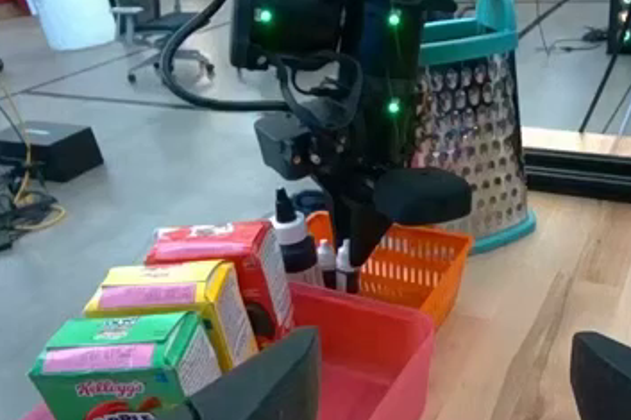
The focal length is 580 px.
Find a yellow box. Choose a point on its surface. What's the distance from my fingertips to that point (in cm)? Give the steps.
Where the fingertips would meet: at (448, 353), depth ≈ 11.0 cm
Yellow box: at (193, 285), depth ≈ 31.1 cm
Ahead = object depth - fingertip depth = 31.1 - 11.0 = 20.1 cm
Right of the fingertips ≈ -11.8 cm
Down from the fingertips ≈ -0.1 cm
Distance = sqrt(ahead^2 + right^2 + down^2) = sqrt(20.1^2 + (-11.8)^2 + (-0.1)^2) = 23.3 cm
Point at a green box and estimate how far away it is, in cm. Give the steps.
Pixel: (122, 369)
Edge pixels: (49, 405), (198, 320)
Size in the image = sqrt((198 - 49)^2 + (405 - 320)^2) = 172 px
Physical size ≈ 8.2 cm
Depth = focal length * physical size / size in the image = 580 * 8.2 / 172 = 27.7 cm
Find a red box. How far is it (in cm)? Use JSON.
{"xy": [376, 333], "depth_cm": 39.5}
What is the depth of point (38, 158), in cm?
287.7
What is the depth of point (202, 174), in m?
2.889
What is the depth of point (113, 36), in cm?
494.4
